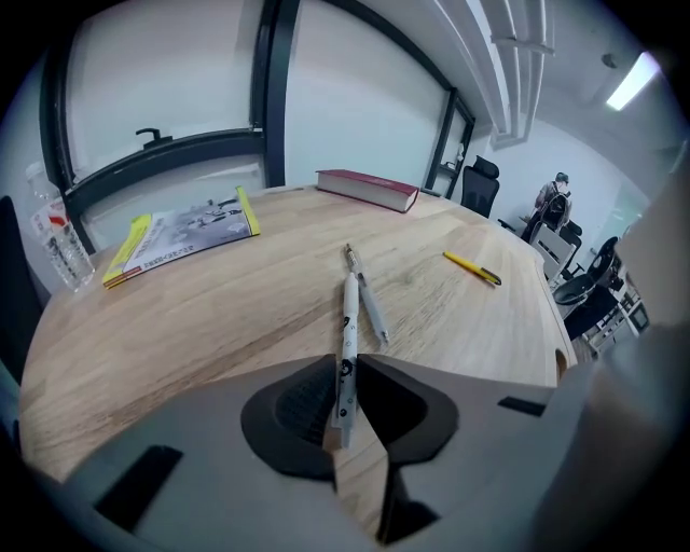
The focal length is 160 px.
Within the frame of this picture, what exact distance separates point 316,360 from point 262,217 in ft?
0.913

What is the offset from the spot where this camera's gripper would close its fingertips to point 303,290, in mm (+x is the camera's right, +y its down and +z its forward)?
(-49, -39, 47)

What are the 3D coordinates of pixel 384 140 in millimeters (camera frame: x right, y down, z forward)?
(286, -982, 966)

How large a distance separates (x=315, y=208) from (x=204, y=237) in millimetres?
217

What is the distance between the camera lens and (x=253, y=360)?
10.2 centimetres

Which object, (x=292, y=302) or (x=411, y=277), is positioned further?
(x=411, y=277)

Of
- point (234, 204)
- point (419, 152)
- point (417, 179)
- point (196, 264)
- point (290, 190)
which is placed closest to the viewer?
point (196, 264)

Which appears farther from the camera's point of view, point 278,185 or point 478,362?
point 278,185

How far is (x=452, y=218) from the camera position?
42.8 centimetres

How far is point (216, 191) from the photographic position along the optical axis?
564 mm

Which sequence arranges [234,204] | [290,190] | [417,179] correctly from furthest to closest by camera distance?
1. [417,179]
2. [290,190]
3. [234,204]

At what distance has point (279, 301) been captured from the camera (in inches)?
5.67

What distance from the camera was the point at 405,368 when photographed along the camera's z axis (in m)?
0.080

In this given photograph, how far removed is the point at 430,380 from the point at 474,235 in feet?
1.463

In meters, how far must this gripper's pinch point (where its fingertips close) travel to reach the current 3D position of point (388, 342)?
0.032

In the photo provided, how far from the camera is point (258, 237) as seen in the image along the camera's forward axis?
8.68 inches

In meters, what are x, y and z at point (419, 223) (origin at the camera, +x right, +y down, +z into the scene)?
(0.169, -0.118, 0.340)

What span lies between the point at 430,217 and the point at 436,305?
32.6 centimetres

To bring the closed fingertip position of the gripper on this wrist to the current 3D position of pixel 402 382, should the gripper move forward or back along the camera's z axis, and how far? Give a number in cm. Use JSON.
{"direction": "back", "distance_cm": 4.4}

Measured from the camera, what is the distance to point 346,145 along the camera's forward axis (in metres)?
0.829

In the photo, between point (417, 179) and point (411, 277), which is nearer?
point (411, 277)

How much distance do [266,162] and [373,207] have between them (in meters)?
0.563

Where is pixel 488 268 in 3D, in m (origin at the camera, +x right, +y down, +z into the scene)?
(0.260, -0.012, 0.237)

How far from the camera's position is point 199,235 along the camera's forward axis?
18.7 cm

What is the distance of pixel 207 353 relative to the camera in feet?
0.317

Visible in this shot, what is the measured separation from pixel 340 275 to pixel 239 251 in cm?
13.7

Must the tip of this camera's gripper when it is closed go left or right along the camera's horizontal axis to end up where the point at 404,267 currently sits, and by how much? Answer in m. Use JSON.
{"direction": "right", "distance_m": 0.070}
